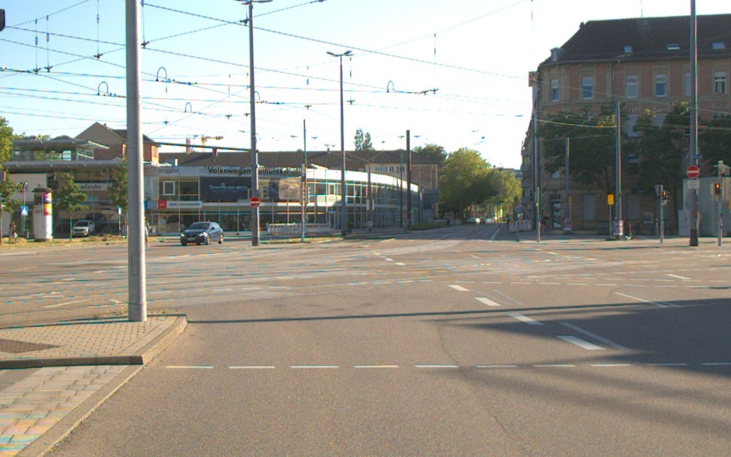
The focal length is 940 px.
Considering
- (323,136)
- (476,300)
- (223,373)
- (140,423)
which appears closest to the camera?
(140,423)

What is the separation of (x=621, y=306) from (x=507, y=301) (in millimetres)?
2147

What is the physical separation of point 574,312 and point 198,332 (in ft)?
23.9

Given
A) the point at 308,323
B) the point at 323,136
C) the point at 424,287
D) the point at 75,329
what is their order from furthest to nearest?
the point at 323,136 → the point at 424,287 → the point at 308,323 → the point at 75,329

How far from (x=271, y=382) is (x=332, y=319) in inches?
246

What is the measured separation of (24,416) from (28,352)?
3.15m

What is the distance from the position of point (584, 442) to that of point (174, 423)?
120 inches

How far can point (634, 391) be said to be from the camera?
9177 mm

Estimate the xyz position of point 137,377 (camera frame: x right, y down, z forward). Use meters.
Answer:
(-2.26, 1.41, 9.27)

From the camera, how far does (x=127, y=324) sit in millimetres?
13002

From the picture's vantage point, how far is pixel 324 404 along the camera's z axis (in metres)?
8.13

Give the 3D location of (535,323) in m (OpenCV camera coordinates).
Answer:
(2.72, 1.45, 15.34)

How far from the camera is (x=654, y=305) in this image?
1859cm

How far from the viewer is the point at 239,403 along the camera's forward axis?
809cm

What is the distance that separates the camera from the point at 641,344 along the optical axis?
1304 centimetres

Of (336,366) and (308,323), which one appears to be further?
(308,323)

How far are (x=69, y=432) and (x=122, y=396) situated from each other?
153cm

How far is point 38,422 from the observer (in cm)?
712

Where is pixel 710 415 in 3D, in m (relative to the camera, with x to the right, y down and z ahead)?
(2.90, 1.49, 8.15)

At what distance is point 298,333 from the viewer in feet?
44.1

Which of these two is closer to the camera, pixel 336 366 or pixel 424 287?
pixel 336 366

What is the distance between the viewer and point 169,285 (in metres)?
22.6

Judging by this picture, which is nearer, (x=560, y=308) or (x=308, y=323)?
(x=308, y=323)
